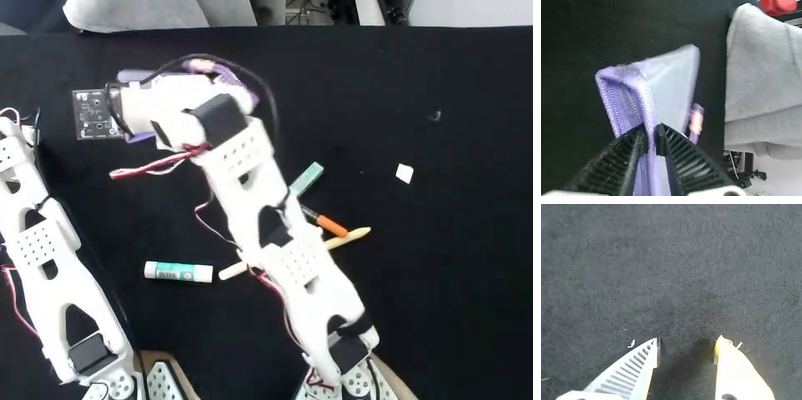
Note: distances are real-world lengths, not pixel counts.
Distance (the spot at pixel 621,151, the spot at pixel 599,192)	0.025 m
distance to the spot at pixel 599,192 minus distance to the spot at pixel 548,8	-0.144 m
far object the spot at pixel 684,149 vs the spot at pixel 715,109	the spot at pixel 715,109
